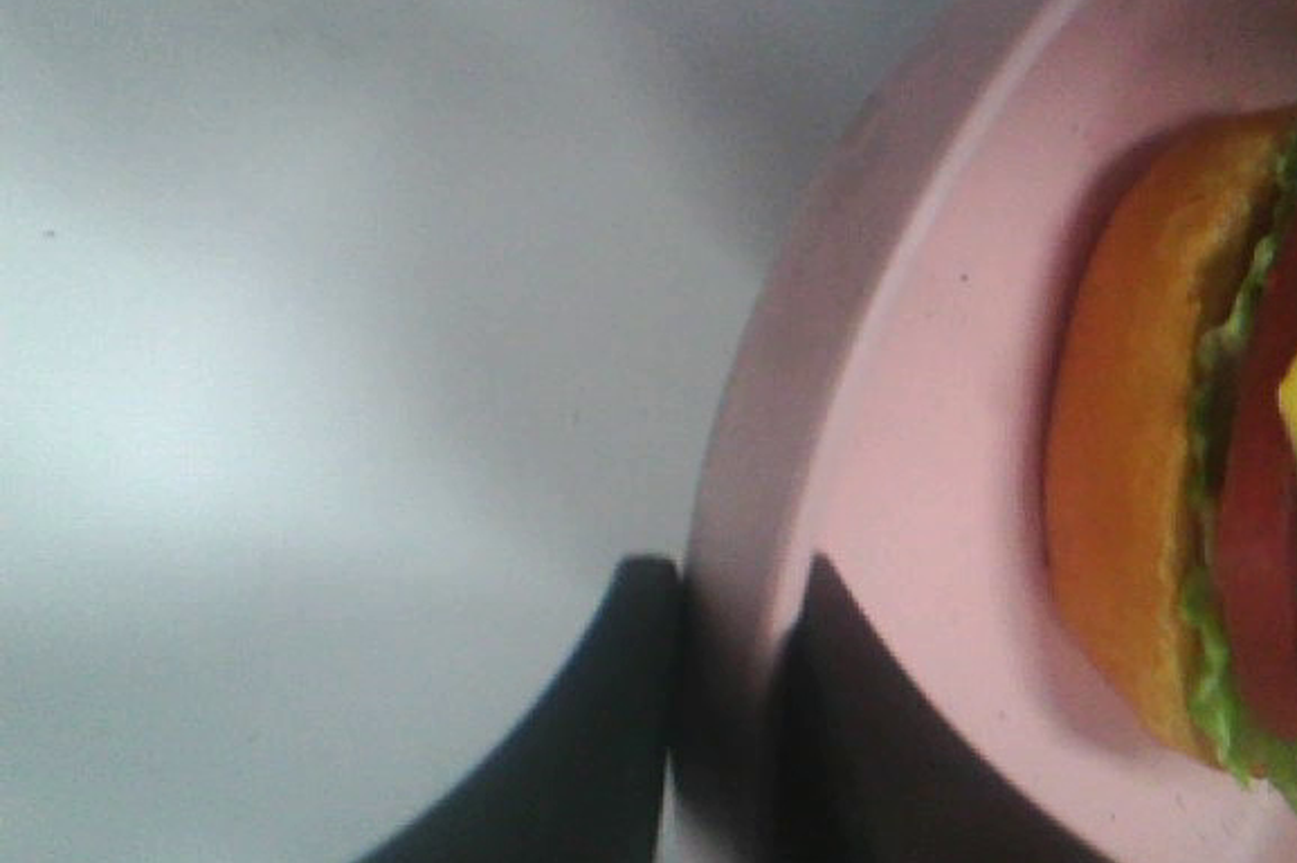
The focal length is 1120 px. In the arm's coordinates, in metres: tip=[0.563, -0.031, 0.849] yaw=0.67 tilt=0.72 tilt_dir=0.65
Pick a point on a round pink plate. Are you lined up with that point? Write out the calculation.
Round pink plate: at (900, 412)
Spot straight below the gripper: (296, 351)
Offset right in the image ≈ 0.035 m
Offset up in the image ≈ 0.014 m (measured parallel to the ground, though from here the point appears below the landing spot)
Image right, in the arm's axes = (cos(yaw), sin(yaw)) = (cos(0.67), sin(0.67)) = (0.784, 0.621)
Image up, in the arm's axes = (-sin(yaw), cos(yaw)) = (-0.621, 0.784)
Move = offset right · image right + offset up · image up = 0.035 · (0.784, 0.621) + 0.014 · (-0.621, 0.784) = (0.019, 0.033) m
New position = tip + move = (0.563, -0.031) + (0.019, 0.033) = (0.582, 0.002) m
Length of the move = √(0.019² + 0.033²) = 0.038 m
Lined up (within 0.02 m)? 0.038 ≥ 0.02, so no
